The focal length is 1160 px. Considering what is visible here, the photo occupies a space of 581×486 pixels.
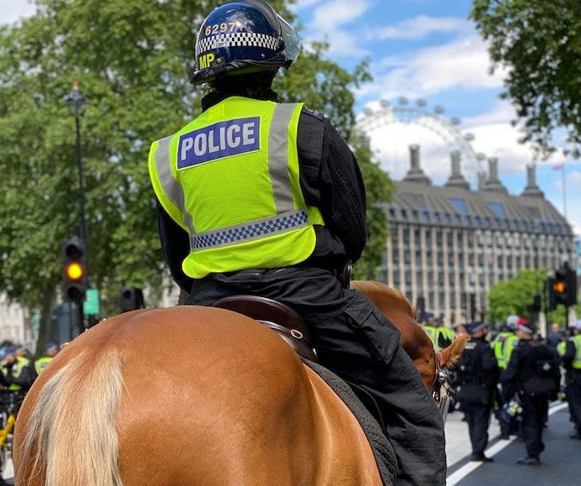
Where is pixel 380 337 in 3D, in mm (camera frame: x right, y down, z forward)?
(284, 298, 3680)

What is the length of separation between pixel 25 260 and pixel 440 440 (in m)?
39.9

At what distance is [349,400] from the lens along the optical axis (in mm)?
3589

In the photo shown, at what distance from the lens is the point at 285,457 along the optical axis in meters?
3.02

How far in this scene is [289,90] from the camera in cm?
3854

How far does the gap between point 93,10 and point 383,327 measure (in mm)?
39217

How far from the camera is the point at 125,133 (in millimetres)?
40025

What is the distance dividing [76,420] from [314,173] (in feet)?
4.10

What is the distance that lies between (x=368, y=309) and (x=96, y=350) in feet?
3.47

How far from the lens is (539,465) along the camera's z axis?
14.8m

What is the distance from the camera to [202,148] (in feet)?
12.1

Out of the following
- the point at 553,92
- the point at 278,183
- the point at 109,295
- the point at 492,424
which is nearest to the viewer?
the point at 278,183

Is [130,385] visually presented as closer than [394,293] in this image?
Yes

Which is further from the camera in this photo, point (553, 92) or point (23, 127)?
point (23, 127)

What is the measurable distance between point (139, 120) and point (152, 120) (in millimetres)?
528

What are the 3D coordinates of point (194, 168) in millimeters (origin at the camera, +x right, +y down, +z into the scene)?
(-305, -238, 3701)

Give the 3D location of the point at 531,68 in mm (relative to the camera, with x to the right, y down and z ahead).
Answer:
(6890, -4976, 33158)

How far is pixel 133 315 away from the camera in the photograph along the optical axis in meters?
3.12

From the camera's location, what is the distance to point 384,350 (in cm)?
369

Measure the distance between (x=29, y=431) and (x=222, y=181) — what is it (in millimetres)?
1055

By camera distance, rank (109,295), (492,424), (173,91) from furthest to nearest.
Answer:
(109,295) > (173,91) > (492,424)

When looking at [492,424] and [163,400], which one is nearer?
[163,400]

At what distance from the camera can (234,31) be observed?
384 centimetres
